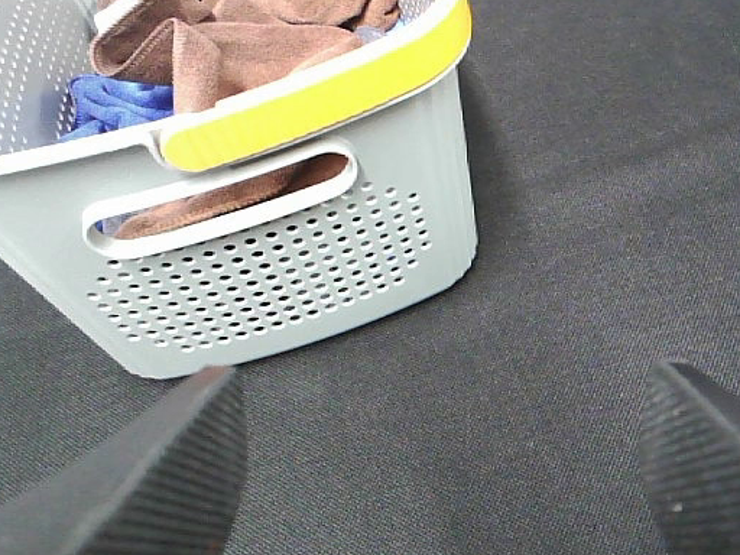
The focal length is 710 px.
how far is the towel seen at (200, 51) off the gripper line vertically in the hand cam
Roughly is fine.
Up 22 millimeters

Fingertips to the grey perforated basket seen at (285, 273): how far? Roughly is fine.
265 millimeters

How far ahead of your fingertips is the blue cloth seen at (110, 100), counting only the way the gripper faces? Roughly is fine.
387 millimeters

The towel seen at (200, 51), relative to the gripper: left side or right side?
Left

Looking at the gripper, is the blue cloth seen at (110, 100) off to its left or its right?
Left

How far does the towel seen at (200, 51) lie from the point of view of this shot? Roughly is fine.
399 millimeters

